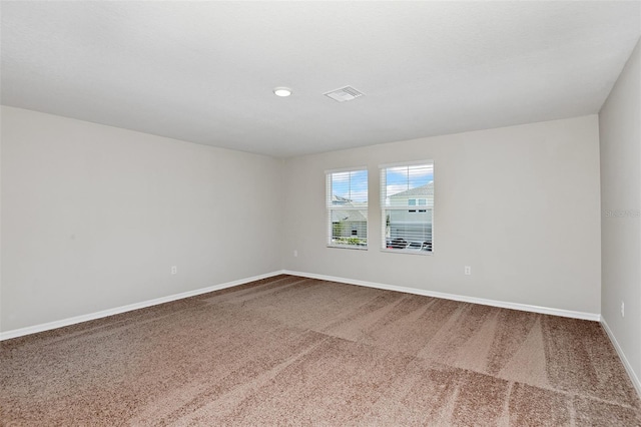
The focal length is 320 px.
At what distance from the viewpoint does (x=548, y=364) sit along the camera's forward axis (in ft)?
8.76

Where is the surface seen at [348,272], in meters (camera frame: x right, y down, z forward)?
(0.49, 1.05, 5.77)

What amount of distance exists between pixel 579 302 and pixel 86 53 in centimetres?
542

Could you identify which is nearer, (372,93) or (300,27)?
(300,27)

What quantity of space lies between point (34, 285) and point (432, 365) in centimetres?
415

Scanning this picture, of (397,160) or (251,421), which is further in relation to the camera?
(397,160)

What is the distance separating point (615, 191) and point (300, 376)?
3.24 metres

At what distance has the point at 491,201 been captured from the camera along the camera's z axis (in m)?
4.38

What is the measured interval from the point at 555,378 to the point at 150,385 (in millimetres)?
3034

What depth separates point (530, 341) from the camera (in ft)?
10.3

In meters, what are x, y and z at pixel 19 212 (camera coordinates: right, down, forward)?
(-3.18, -0.01, 3.39)

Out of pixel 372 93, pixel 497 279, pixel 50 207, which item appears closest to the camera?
pixel 372 93

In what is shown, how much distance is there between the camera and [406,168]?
17.0 ft

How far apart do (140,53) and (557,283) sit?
490 centimetres

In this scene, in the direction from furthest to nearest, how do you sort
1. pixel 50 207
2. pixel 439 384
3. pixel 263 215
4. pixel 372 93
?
pixel 263 215 → pixel 50 207 → pixel 372 93 → pixel 439 384

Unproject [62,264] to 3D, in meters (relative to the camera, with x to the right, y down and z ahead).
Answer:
(-2.97, 0.58, 3.70)

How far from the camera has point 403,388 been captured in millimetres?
2316

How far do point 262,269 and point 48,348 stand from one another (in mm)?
3498

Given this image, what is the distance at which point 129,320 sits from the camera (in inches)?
151

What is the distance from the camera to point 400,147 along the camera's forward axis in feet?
16.9

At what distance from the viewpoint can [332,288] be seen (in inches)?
212

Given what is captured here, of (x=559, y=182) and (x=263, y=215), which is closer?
(x=559, y=182)

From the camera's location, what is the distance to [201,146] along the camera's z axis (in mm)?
5168
